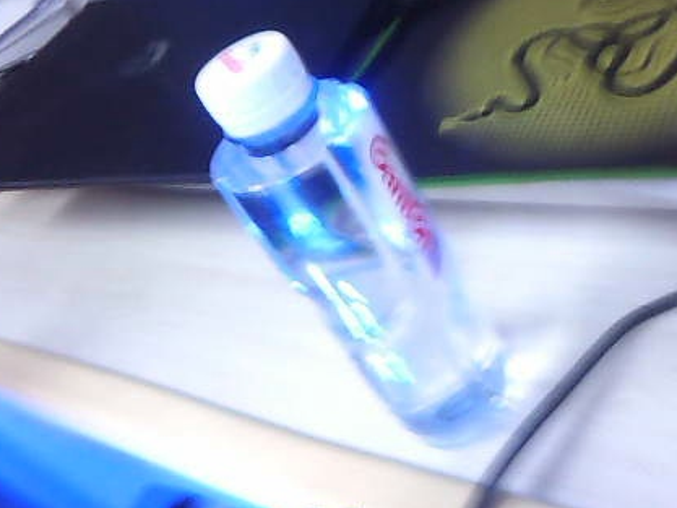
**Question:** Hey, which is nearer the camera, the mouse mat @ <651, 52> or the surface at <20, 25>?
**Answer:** the mouse mat @ <651, 52>

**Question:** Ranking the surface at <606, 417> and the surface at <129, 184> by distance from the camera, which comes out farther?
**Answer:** the surface at <129, 184>

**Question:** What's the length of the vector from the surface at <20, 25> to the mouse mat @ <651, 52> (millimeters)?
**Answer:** roughly 732 mm

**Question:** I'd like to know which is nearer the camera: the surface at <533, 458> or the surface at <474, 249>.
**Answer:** the surface at <533, 458>

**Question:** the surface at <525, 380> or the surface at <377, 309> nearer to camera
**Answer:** the surface at <377, 309>

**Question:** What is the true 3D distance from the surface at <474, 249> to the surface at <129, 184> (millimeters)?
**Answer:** roughly 198 mm

